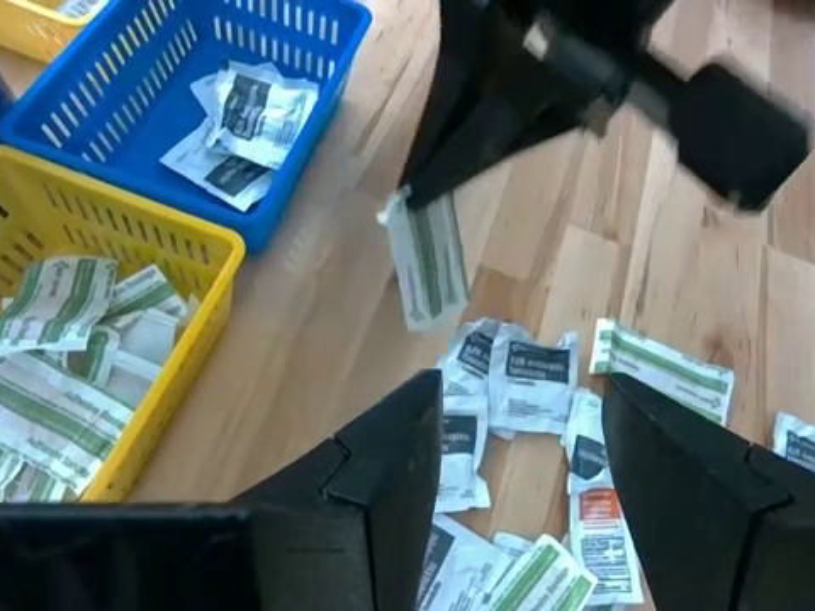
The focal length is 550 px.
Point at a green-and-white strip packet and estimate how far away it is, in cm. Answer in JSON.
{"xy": [691, 381], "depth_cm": 31.1}
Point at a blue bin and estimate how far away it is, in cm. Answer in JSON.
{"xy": [107, 109], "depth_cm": 27.0}
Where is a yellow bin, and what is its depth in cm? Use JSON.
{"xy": [21, 211], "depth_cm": 24.1}
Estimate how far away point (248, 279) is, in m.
0.281
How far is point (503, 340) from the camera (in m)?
0.295
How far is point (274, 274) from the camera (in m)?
0.285
